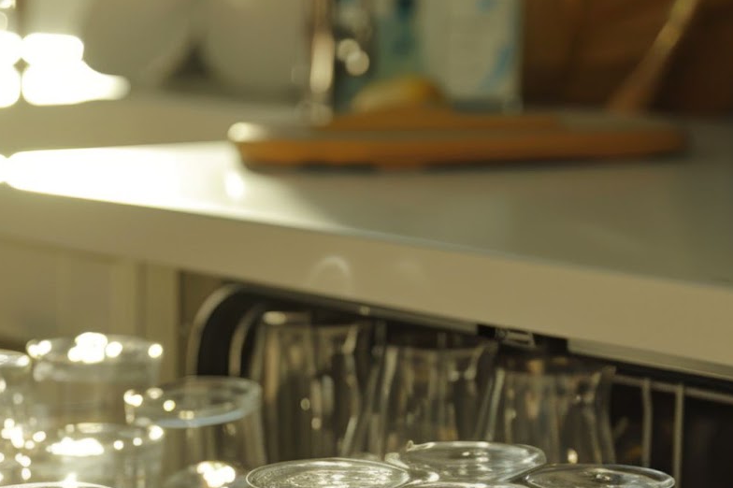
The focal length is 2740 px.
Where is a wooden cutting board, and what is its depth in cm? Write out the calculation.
Location: (454, 138)
Endpoints: (235, 143), (683, 135)
Span in the image = √((683 - 235)² + (143 - 135)²) = 448 px
Real span ≈ 33.3 cm
Distance = focal length · real span / span in the image = 2740 · 33.3 / 448 = 203.7 cm
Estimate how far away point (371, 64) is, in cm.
259.9
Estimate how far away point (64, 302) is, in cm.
187.0
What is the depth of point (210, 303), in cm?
175.0
